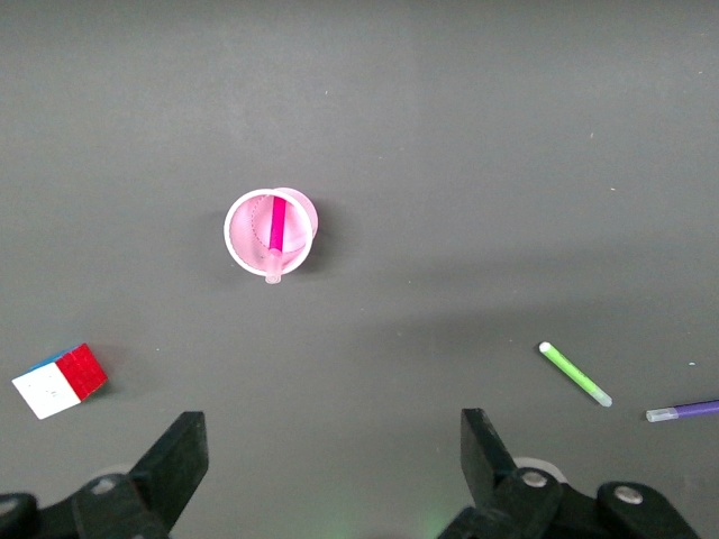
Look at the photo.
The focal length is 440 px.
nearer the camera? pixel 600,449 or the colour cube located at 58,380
the colour cube located at 58,380

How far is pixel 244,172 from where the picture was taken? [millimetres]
roughly 524 mm

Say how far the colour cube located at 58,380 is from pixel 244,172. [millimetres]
roughly 340 mm

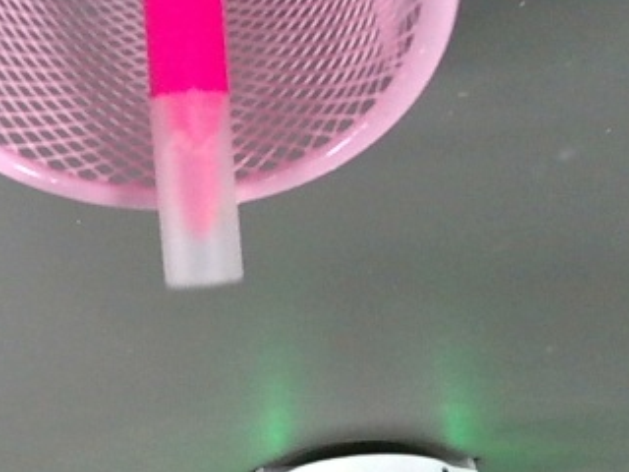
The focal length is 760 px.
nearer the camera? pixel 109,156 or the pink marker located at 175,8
the pink marker located at 175,8

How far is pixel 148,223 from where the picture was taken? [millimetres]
roughly 325 mm

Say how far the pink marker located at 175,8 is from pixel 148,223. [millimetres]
roughly 202 mm

